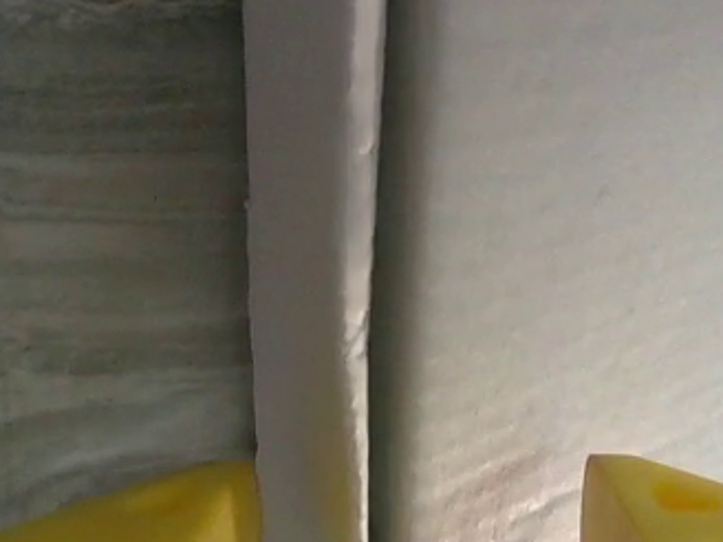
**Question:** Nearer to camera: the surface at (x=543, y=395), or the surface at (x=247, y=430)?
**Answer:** surface at (x=543, y=395)

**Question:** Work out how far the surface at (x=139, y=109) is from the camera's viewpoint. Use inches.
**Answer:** 3.6

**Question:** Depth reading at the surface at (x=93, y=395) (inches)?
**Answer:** 4.1

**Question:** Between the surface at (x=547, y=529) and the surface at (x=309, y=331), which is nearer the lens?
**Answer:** surface at (x=309, y=331)

